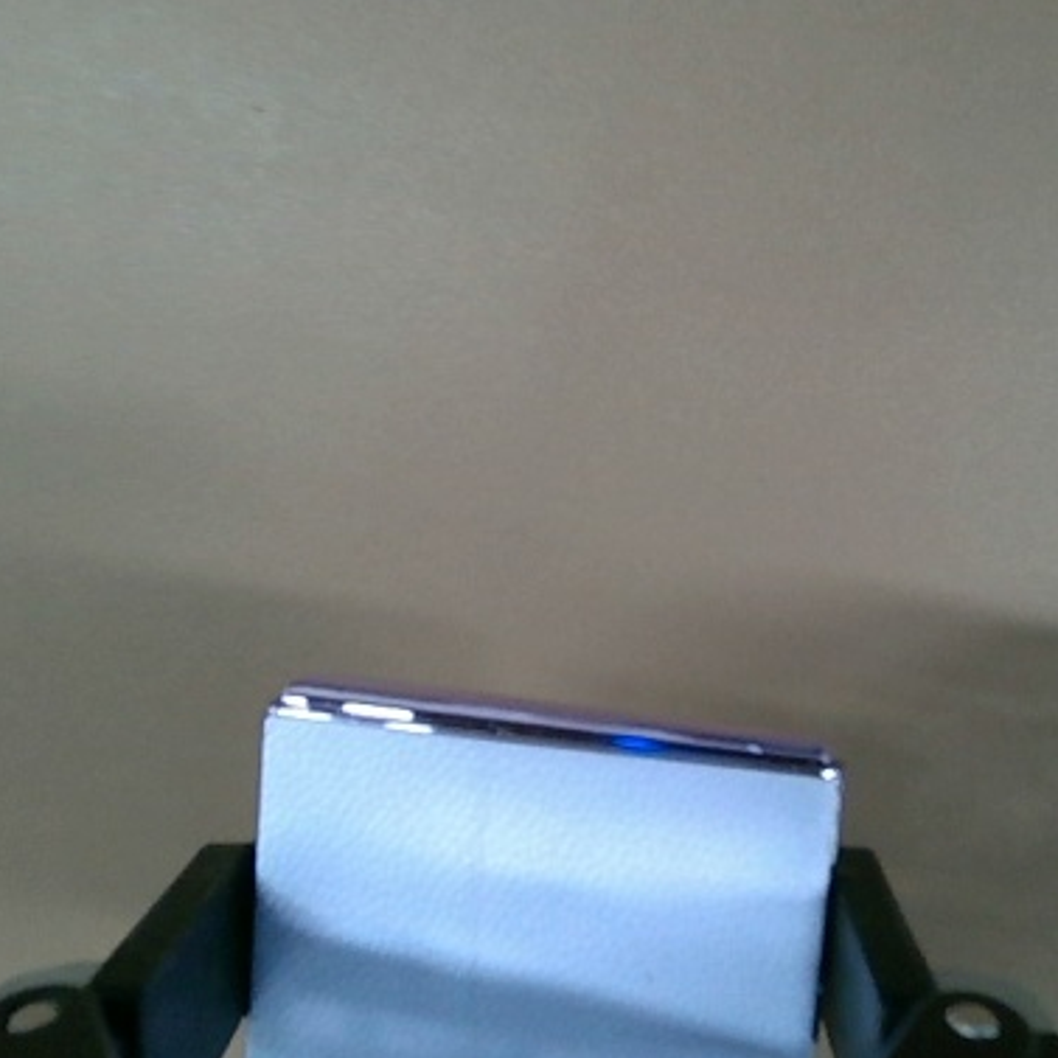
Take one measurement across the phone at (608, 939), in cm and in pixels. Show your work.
Real size: about 7.3 cm
Endpoints: (256, 920), (816, 951)
Apparent size = sqrt((816 - 256)^2 + (951 - 920)^2) = 561 px
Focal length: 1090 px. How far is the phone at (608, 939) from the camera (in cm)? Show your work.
Distance from the camera = focal length * real size / apparent size = 1090 * 7.3 / 561 = 14.2 cm
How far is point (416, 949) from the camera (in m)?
0.140
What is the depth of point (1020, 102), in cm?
25.4
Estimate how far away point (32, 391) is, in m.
0.265
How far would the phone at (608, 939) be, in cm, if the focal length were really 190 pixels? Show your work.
Distance from the camera = focal length * real size / apparent size = 190 * 7.3 / 561 = 2.5 cm
